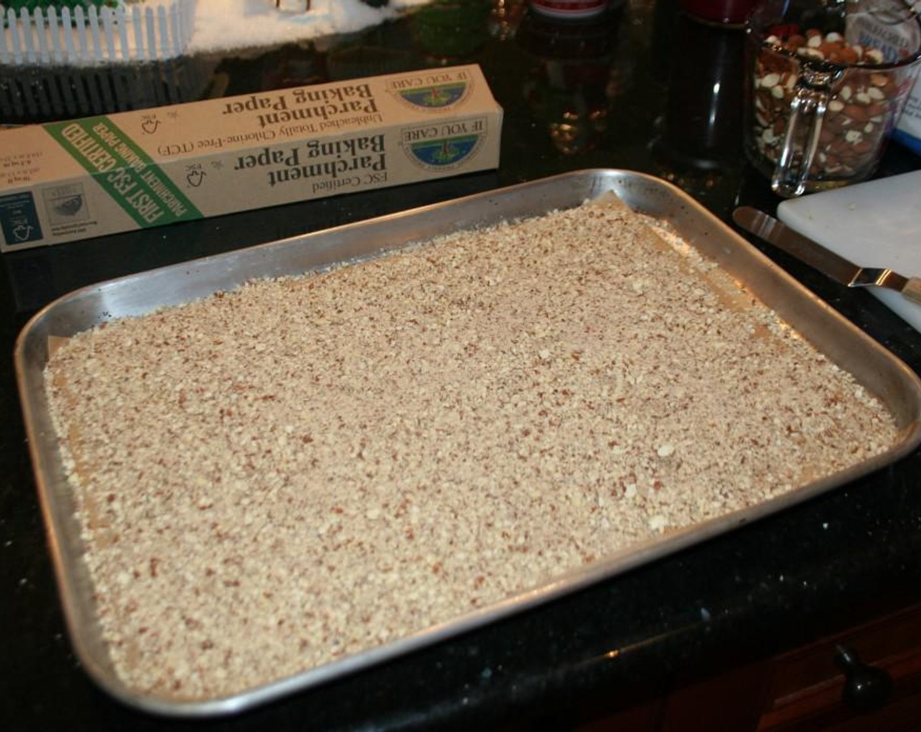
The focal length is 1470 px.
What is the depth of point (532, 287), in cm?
82.0
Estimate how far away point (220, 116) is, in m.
0.853
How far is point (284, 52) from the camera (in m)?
1.031
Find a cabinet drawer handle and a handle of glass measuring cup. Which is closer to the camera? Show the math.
Cabinet drawer handle: pixel (862, 682), depth ≈ 78.0 cm
Handle of glass measuring cup: pixel (801, 134), depth ≈ 86.9 cm
Comparison: 78.0 < 86.9
Answer: cabinet drawer handle
